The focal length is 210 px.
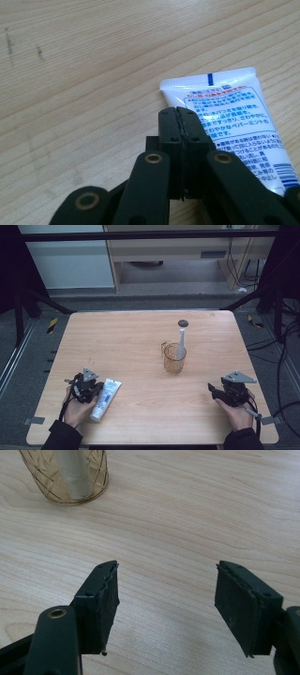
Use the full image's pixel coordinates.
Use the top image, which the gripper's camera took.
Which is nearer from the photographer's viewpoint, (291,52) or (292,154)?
(292,154)

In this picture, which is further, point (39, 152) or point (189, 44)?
point (189, 44)

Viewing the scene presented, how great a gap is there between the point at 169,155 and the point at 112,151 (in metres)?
0.059

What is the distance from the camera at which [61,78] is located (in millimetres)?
148

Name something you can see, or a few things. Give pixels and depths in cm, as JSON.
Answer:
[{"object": "toothpaste tube", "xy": [234, 123], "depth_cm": 10.0}]

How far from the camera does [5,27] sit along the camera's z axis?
172 millimetres

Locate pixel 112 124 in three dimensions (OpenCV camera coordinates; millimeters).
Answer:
(-23, 7, 132)

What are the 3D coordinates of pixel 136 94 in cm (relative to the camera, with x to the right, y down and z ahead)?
(-0.9, -1.2, 13.9)

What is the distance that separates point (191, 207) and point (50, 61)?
0.448 ft

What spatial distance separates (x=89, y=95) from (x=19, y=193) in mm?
69

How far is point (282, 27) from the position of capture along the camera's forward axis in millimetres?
155

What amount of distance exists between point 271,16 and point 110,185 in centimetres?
17.0

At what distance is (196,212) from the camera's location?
0.347 ft

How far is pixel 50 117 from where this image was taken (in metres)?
0.136

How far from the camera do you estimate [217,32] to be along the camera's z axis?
0.157 metres

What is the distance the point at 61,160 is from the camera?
0.124 m

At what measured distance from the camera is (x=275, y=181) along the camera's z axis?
0.084 metres

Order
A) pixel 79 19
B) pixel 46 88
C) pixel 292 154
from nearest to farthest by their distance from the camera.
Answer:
1. pixel 292 154
2. pixel 46 88
3. pixel 79 19
